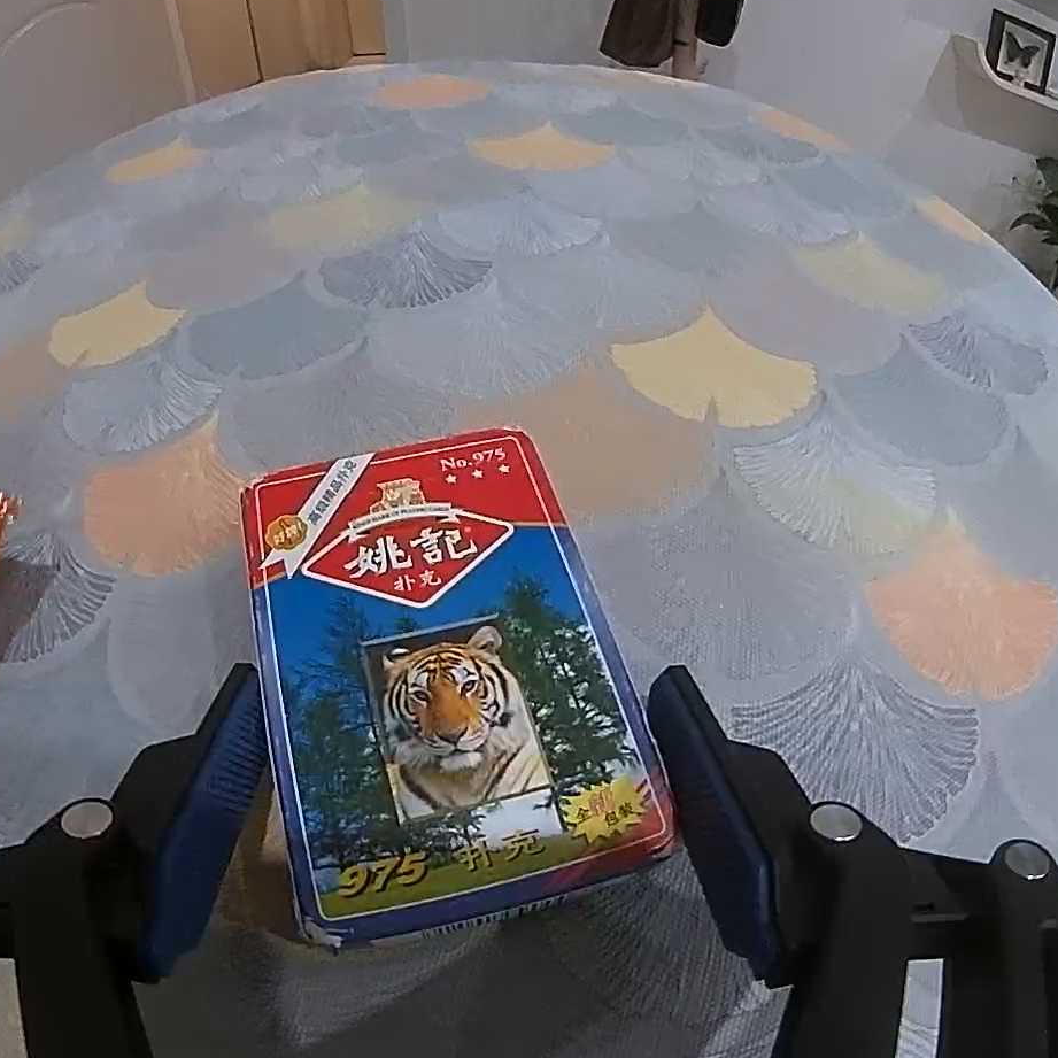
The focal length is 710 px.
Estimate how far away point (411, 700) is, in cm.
10.3
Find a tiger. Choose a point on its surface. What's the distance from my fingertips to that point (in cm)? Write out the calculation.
Where the fingertips would meet: at (473, 704), depth: about 12.9 cm
Tiger: at (457, 718), depth: about 10.1 cm
Forward = object depth - fingertip depth = 10.1 - 12.9 = -2.8 cm
Right of the fingertips: about -0.3 cm
Down from the fingertips: about -0.6 cm
Total distance = sqrt(forward^2 + right^2 + down^2) = sqrt((-2.8)^2 + (-0.3)^2 + (-0.6)^2) = 2.9 cm
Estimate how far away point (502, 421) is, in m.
0.171
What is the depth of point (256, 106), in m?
0.333
